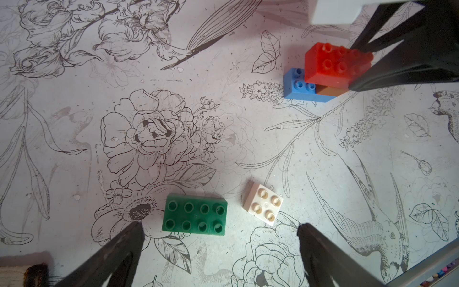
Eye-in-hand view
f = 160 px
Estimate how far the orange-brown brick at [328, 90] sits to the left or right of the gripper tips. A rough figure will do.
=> 13 cm to the right
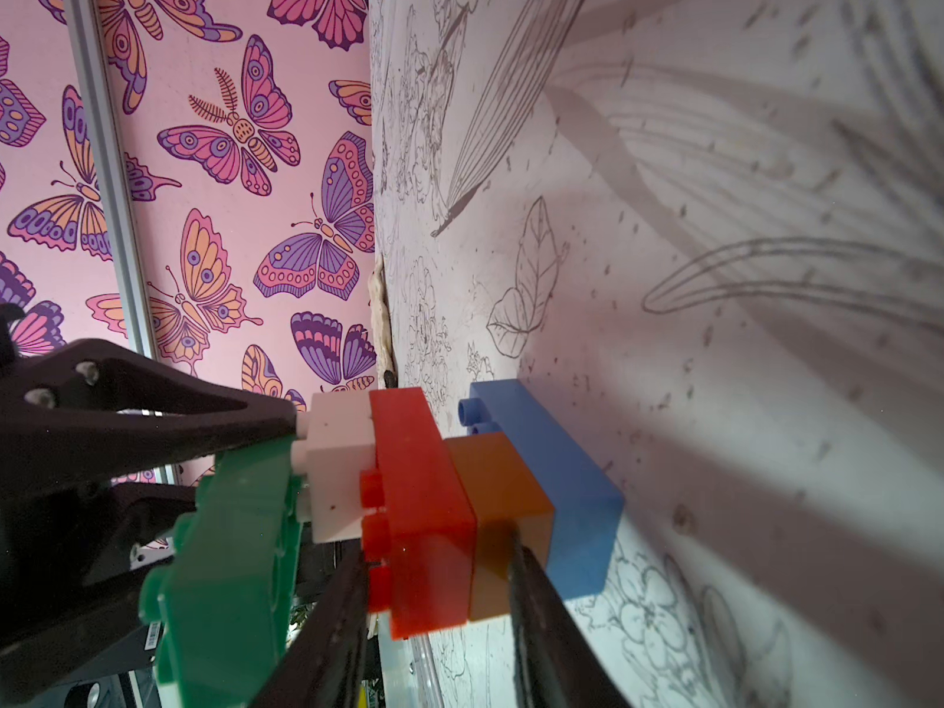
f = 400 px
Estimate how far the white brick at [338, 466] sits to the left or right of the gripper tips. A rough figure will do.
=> 3 cm to the left
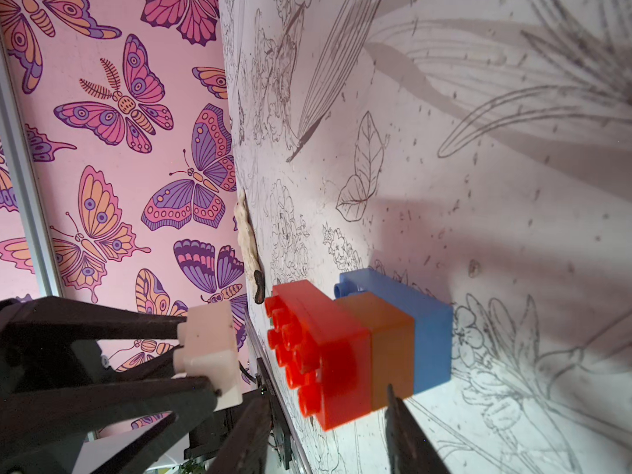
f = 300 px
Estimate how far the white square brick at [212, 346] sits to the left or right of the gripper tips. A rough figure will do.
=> 5 cm to the left
